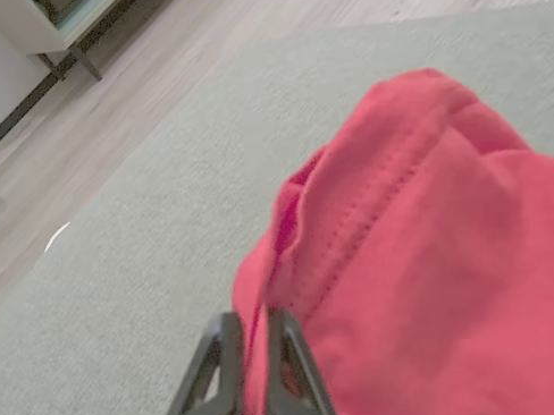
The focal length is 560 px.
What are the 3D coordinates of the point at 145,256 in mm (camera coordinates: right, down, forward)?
(-85, 32, 356)

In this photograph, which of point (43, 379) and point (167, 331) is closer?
point (167, 331)

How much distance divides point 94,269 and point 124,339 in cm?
9.4

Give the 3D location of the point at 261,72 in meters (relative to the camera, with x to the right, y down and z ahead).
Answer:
(-0.014, -0.109, 0.473)

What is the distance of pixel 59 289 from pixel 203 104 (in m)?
0.198

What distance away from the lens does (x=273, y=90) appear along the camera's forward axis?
42.9 cm

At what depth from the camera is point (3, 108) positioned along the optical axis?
2.019 m

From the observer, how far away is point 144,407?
0.261 m

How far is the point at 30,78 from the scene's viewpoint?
2050mm

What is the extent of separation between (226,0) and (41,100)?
816 millimetres

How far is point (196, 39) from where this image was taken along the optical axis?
5.561 feet

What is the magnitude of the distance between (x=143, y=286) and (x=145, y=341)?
46 millimetres

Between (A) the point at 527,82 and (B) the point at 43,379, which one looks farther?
(B) the point at 43,379

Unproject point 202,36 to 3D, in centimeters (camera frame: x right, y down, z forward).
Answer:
(-21.9, -49.0, 168.8)

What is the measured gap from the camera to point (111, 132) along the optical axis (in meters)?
1.591

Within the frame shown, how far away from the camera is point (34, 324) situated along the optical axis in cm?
38.4

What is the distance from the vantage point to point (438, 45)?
14.18 inches

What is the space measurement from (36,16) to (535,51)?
1804 millimetres

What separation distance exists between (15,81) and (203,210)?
1945mm

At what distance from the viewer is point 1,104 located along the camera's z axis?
79.25 inches
